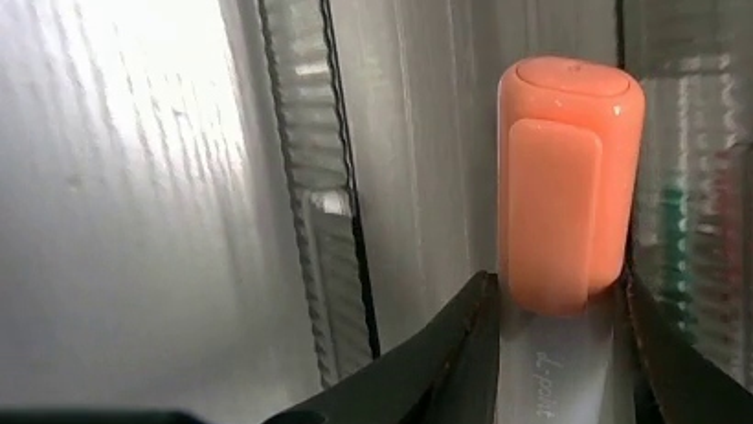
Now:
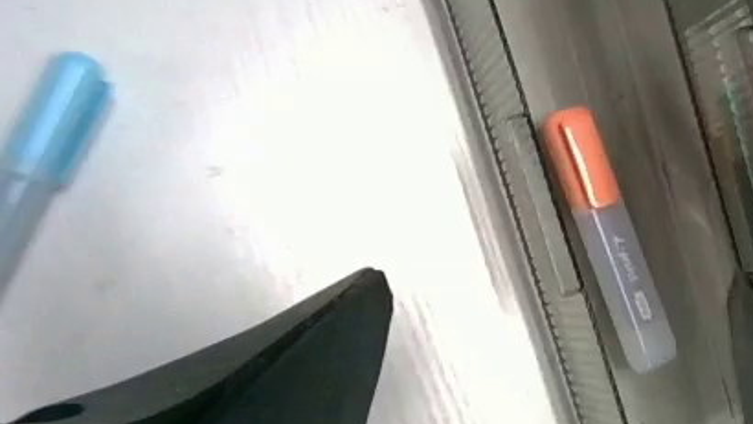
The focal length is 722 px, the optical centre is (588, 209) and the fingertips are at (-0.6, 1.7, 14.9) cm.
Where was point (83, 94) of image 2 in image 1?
out of view
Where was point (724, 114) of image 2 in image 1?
[664, 225]
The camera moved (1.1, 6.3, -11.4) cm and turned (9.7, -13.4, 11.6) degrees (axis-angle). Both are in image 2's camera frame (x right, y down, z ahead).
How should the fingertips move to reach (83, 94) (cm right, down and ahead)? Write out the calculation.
Match in image 1: out of view, so can't triangulate
Depth by eye ~ 24.5 cm
Right of the camera ~ -17.4 cm
Down from the camera ~ -4.0 cm
From the fingertips = (right, down, depth) - fingertips = (-17.4, -4.0, 24.5) - (-0.6, 1.7, 14.9) = (-16.8, -5.7, 9.6) cm
Between the fingers? no
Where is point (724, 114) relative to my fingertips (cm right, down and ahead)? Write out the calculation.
Match in image 1: (664, 225)
Lens distortion: small
With the camera's turn undone = (664, 225) rotated by (-9.7, 13.4, -11.6) degrees = (859, 318)
Shift in y = 318 - 114 = 204 px
Pixels from centre = 318 - 209 = 109 px
Depth = (focal length * move down - pixels from centre * move ahead) / shift = (722 * 6.3 - 109 * (-11.4)) / 204 = (4548.6 - (-1242.6)) / 204 = 5791.2 / 204 = 28.4 cm
Right of the camera = (x - centre x) * depth / focal length = (724 - 588) * 28.4 / 722 = 5.3 cm
Down from the camera = (y - centre y) * depth / focal length = (114 - 209) * 28.4 / 722 = -3.7 cm
From the fingertips = (right, down, depth) - fingertips = (5.3, -3.7, 28.4) - (-0.6, 1.7, 14.9) = (5.9, -5.4, 13.5) cm
Between the fingers? no
